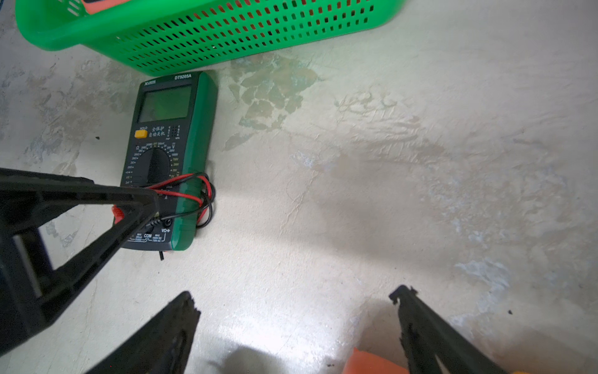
> To get the green basket @ <165, 36> onto the green-cased multimeter @ <175, 105>, is the required image direction down or up?
A) up B) down
B
> Would the fingertips stop short of being level with the green-cased multimeter @ <175, 105> if the gripper moved 34 cm the way it points?
A) No B) Yes
A
> Pick left or right: which side of the green-cased multimeter @ <175, 105> is the hand on in the photo?
A) right B) left
A
> Which way do you shift the gripper sideways to widen the gap between it and the green basket @ <165, 36>?
A) left B) right
B
